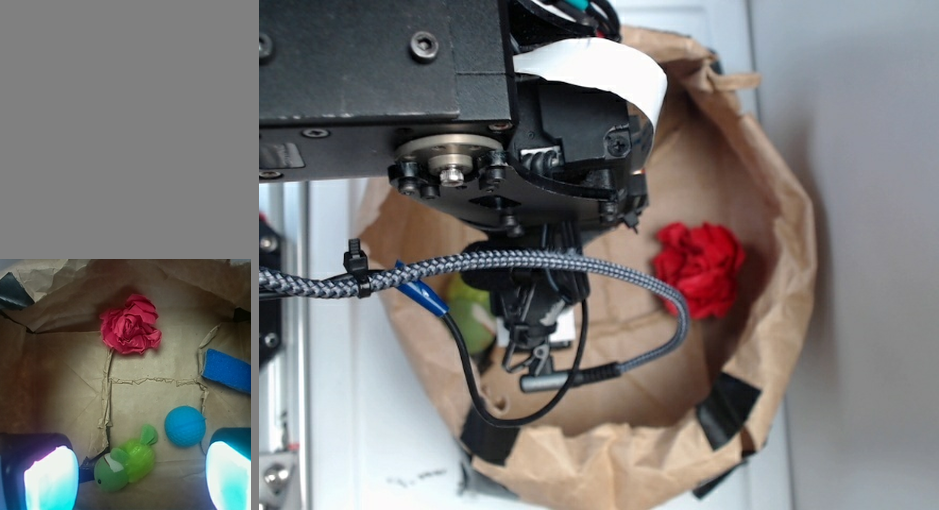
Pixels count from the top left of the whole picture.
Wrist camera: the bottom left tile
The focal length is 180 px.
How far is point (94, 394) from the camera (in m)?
0.203
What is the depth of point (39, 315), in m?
0.176
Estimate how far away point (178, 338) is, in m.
0.208
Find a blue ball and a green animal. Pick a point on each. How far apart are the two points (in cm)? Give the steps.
Blue ball: at (186, 425), depth ≈ 16.5 cm
Green animal: at (125, 465), depth ≈ 16.0 cm
Difference across the image ≈ 6.6 cm
Depth difference = 16.5 - 16.0 = 0.5 cm
Straight-line distance = √(difference across the image² + depth difference²) = √(6.6² + 0.5²) = 6.6 cm
